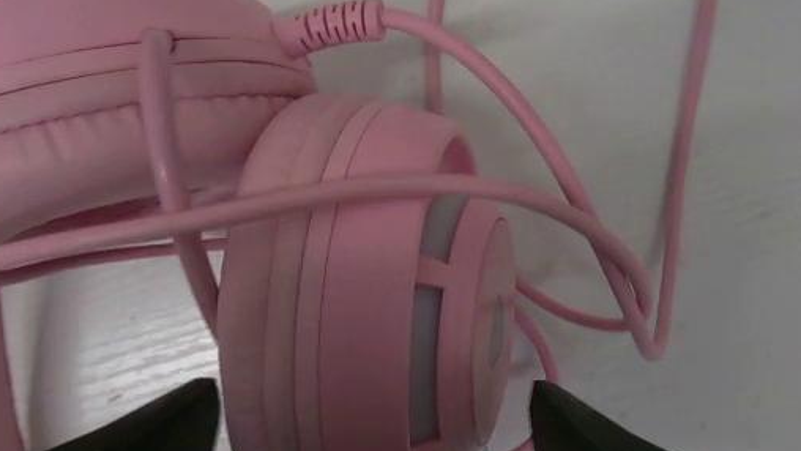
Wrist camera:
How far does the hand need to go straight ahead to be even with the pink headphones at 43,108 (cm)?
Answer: Approximately 1.0 cm.
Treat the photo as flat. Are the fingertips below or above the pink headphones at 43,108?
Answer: Below.
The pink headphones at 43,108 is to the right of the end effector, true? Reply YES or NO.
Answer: NO.
